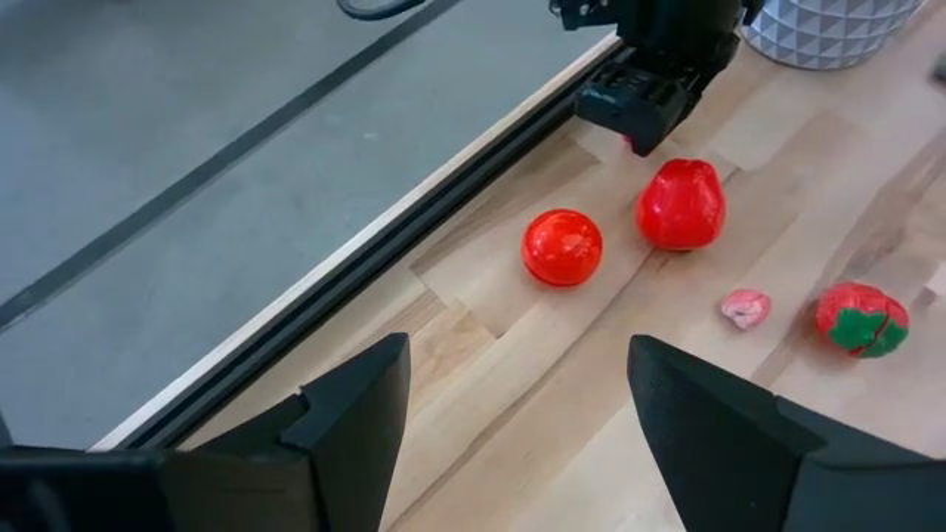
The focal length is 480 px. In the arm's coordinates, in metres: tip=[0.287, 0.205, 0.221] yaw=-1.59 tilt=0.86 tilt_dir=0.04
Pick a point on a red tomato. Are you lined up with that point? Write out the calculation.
Red tomato: at (562, 247)
Spot straight below the gripper: (519, 471)
Error right in the picture: about 0.034 m
Error up in the picture: about 0.131 m
Picture right, in the arm's axes = (cos(yaw), sin(yaw)) = (cos(-1.59), sin(-1.59)) = (-0.019, -1.000)
Picture up, in the arm's axes = (-sin(yaw), cos(yaw)) = (1.000, -0.019)
Move = error right * picture right + error up * picture up = 0.034 * (-0.019, -1.000) + 0.131 * (1.000, -0.019) = (0.130, -0.036) m
Goal = tip + move = (0.287, 0.205) + (0.130, -0.036) = (0.417, 0.169) m
Length of the move = sqrt(0.130^2 + (-0.036)^2) = 0.135 m
Lined up (within 0.02 m)? 0.135 >= 0.02, so no
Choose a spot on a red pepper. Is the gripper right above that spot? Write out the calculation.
Red pepper: at (680, 206)
Spot straight below the gripper: (519, 471)
Error right in the picture: about 0.112 m
Error up in the picture: about 0.152 m
Picture right, in the arm's axes = (cos(yaw), sin(yaw)) = (cos(-1.59), sin(-1.59)) = (-0.019, -1.000)
Picture up, in the arm's axes = (-sin(yaw), cos(yaw)) = (1.000, -0.019)
Move = error right * picture right + error up * picture up = 0.112 * (-0.019, -1.000) + 0.152 * (1.000, -0.019) = (0.150, -0.115) m
Goal = tip + move = (0.287, 0.205) + (0.150, -0.115) = (0.437, 0.090) m
Length of the move = sqrt(0.150^2 + (-0.115)^2) = 0.189 m
Lined up (within 0.02 m)? 0.189 >= 0.02, so no
